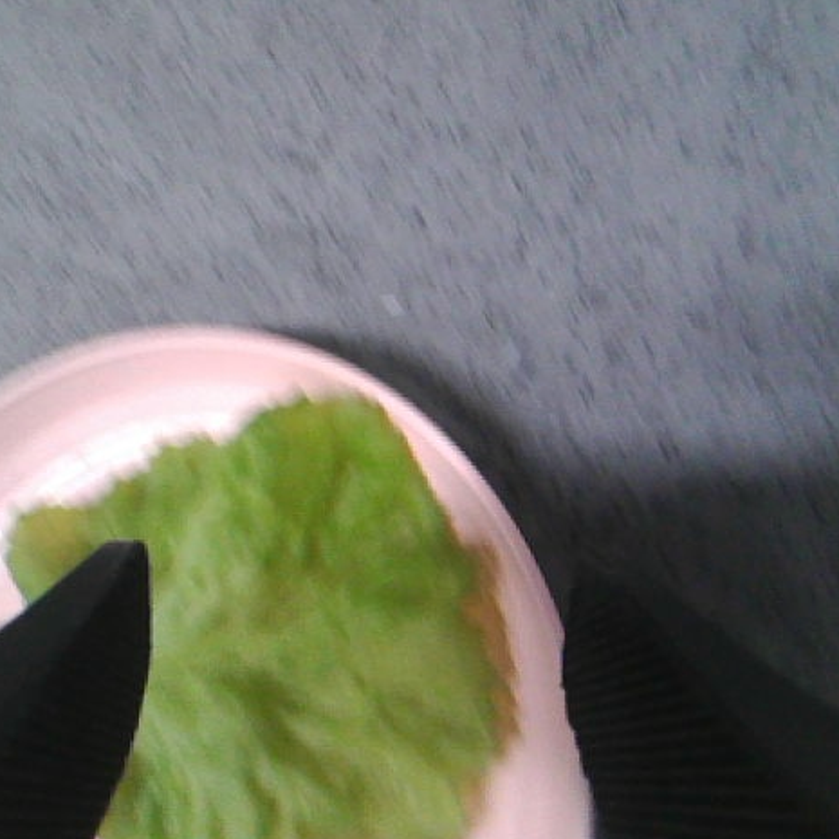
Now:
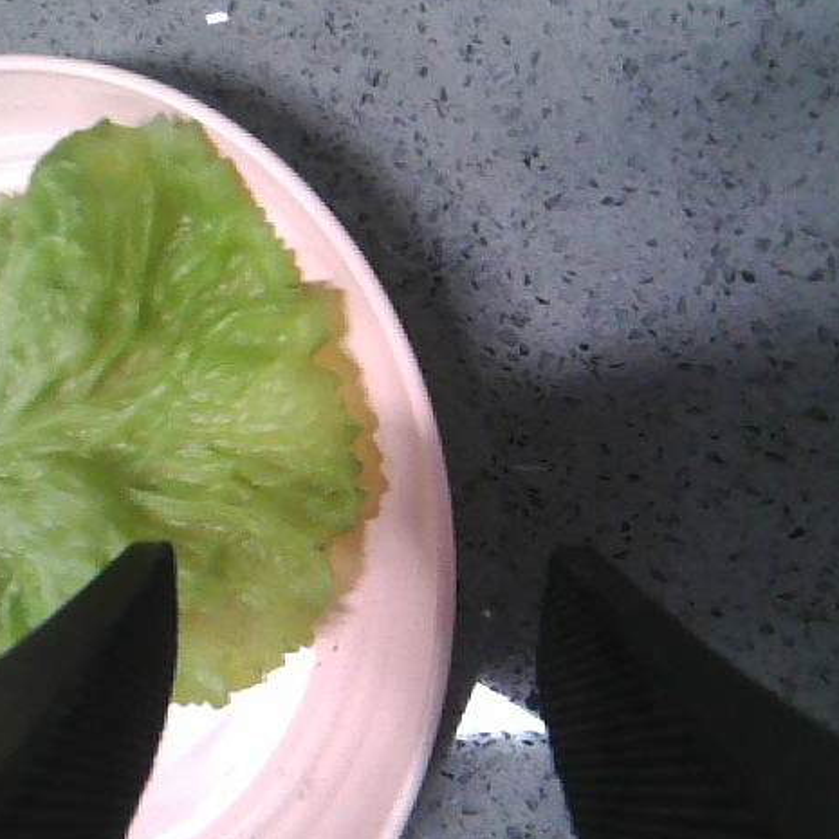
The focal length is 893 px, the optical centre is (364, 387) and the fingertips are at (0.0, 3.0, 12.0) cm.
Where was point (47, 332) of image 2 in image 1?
[227, 565]
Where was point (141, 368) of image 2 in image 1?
[301, 599]
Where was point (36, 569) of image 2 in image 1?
[188, 777]
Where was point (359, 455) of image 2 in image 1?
[497, 703]
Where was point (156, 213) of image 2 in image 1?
[332, 471]
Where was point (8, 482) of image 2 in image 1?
[174, 692]
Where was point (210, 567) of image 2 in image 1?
[346, 796]
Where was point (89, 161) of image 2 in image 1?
[286, 429]
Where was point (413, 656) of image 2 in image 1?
out of view
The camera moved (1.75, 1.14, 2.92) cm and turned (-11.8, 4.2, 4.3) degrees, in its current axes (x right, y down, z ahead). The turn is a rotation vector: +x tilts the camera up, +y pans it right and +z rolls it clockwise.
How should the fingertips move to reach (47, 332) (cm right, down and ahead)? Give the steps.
Match in image 1: (227, 565)
Lens distortion: small
With the camera's turn undone = (227, 565) rotated by (11.8, -4.2, -4.3) degrees = (169, 392)
Shift in x = 169 - 47 = 122 px
Pixels from centre = 169 - 364 = -195 px
Depth = (focal length · move right - pixels from centre · move ahead) / shift = (893 · 1.75 - (-195) · 2.92) / 122 = (1562.75 - (-569.4)) / 122 = 2132.15 / 122 = 17.5 cm
Right of the camera = (x - centre x) · depth / focal length = (47 - 364) · 17.5 / 893 = -6.2 cm
Down from the camera = (y - centre y) · depth / focal length = (332 - 387) · 17.5 / 893 = -1.1 cm
Offset = (right, down, depth) - fingertips = (-6.2, -1.1, 17.5) - (0.0, 3.0, 12.0) = (-6.2, -4.1, 5.5) cm
Between the fingers? no
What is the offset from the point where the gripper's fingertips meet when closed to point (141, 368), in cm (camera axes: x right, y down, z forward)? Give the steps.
Match in image 1: (301, 599)
Lens distortion: small
With the camera's turn undone = (301, 599) rotated by (11.8, -4.2, -4.3) degrees = (246, 419)
Shift in x = 246 - 141 = 105 px
Pixels from centre = 246 - 364 = -118 px
Depth = (focal length · move right - pixels from centre · move ahead) / shift = (893 · 1.75 - (-118) · 2.92) / 105 = (1562.75 - (-344.56)) / 105 = 1907.31 / 105 = 18.2 cm
Right of the camera = (x - centre x) · depth / focal length = (141 - 364) · 18.2 / 893 = -4.5 cm
Down from the camera = (y - centre y) · depth / focal length = (368 - 387) · 18.2 / 893 = -0.4 cm
Offset = (right, down, depth) - fingertips = (-4.5, -0.4, 18.2) - (0.0, 3.0, 12.0) = (-4.5, -3.4, 6.2) cm
Between the fingers? no
